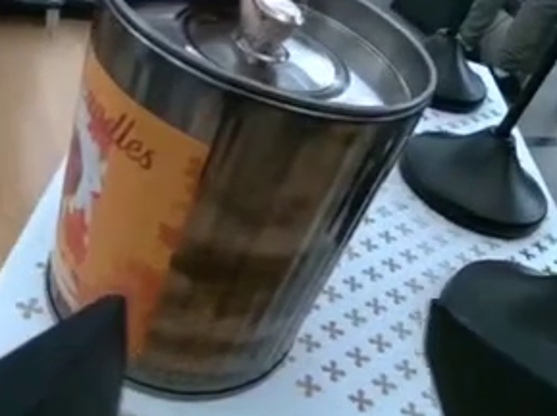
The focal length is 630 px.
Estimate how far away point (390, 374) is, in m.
0.189
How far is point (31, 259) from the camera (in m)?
0.183
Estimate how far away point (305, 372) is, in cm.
18.0
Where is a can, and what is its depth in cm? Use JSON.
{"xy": [236, 141], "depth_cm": 11.4}
